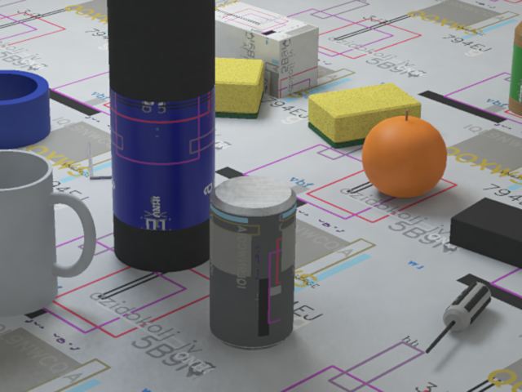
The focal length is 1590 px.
Q1. distance camera point [236, 45]
A1. about 173 cm

Q2. distance camera the screwdriver at [464, 310]
A2. about 125 cm

Q3. distance camera the can at [252, 261]
A3. about 120 cm

Q4. distance camera the sponge at [357, 112]
A4. about 158 cm

Q5. distance camera point [395, 272]
A5. about 135 cm

Q6. distance camera the hex key at [91, 167]
A6. about 153 cm

Q7. Please tell me the depth of point [185, 124] as seen from the camera.
A7. about 129 cm

